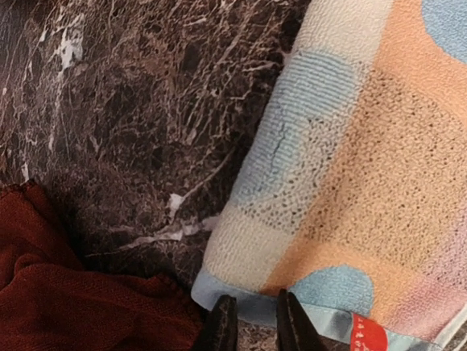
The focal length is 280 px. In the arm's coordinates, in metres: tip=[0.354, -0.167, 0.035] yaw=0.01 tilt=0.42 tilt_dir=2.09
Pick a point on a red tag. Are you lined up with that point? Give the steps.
Red tag: at (367, 335)
Spot straight below the gripper: (262, 291)
Gap right in the picture ≈ 0.045 m
Gap up in the picture ≈ -0.020 m
Picture right, in the arm's axes = (cos(yaw), sin(yaw)) = (cos(0.01), sin(0.01)) = (1.000, 0.010)
Picture up, in the arm's axes = (-sin(yaw), cos(yaw)) = (-0.010, 1.000)
Move = gap right × picture right + gap up × picture up = 0.045 × (1.000, 0.010) + (-0.020) × (-0.010, 1.000) = (0.045, -0.020) m
Target = tip + move = (0.354, -0.167) + (0.045, -0.020) = (0.399, -0.187) m
Length of the move = √(0.045² + (-0.020)²) = 0.049 m
Lined up (within 0.02 m)? 0.049 ≥ 0.02, so no
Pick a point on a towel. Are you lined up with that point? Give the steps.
Towel: at (371, 205)
Spot straight below the gripper: (262, 291)
Gap right in the picture ≈ 0.041 m
Gap up in the picture ≈ 0.036 m
Picture right, in the arm's axes = (cos(yaw), sin(yaw)) = (cos(0.01), sin(0.01)) = (1.000, 0.010)
Picture up, in the arm's axes = (-sin(yaw), cos(yaw)) = (-0.010, 1.000)
Move = gap right × picture right + gap up × picture up = 0.041 × (1.000, 0.010) + 0.036 × (-0.010, 1.000) = (0.041, 0.036) m
Target = tip + move = (0.354, -0.167) + (0.041, 0.036) = (0.395, -0.131) m
Length of the move = √(0.041² + 0.036²) = 0.055 m
Lined up (within 0.02 m)? 0.055 ≥ 0.02, so no
